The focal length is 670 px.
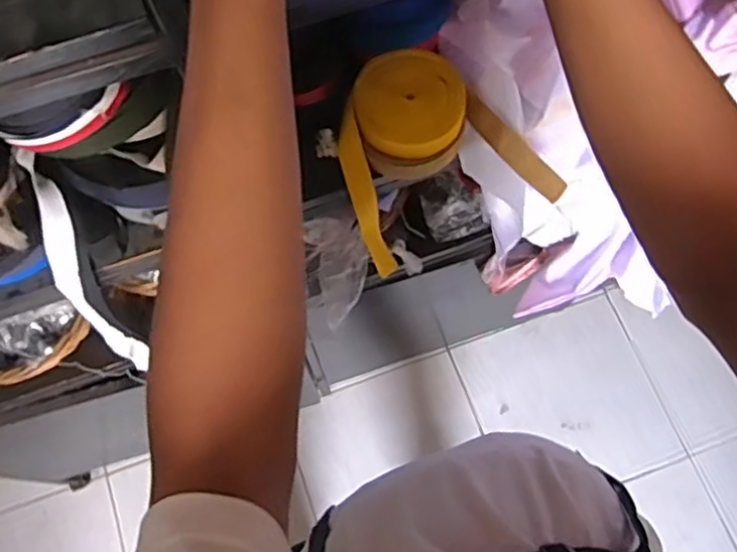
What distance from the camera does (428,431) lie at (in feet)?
4.827

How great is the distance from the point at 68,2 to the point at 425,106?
1.042 ft

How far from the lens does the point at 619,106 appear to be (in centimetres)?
32.7

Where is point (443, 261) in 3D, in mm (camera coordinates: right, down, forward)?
(97, -19, 867)

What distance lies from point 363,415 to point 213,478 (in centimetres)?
121.5

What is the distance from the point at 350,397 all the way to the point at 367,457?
0.135 metres

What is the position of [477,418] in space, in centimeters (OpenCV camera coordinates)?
(24.1, 31.5, 147.6)

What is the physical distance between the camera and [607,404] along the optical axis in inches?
57.25

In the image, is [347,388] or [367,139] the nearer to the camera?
[367,139]

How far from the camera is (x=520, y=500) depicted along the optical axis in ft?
1.629

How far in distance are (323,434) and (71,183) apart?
1002 mm

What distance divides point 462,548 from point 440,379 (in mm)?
1057

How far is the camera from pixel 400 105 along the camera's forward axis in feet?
1.987

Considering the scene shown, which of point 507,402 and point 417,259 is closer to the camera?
point 417,259

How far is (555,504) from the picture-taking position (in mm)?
498

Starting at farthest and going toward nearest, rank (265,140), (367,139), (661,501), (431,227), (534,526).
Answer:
(661,501)
(431,227)
(367,139)
(534,526)
(265,140)

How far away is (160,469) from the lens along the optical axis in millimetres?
287

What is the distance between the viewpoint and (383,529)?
0.511m

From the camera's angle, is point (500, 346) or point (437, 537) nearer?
point (437, 537)

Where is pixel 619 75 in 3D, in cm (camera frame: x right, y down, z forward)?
(12.0, -9.6, 32.0)

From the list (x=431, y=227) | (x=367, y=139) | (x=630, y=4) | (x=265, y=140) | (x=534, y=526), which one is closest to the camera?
(x=265, y=140)

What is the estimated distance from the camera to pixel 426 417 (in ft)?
4.859

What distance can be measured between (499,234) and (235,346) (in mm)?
478
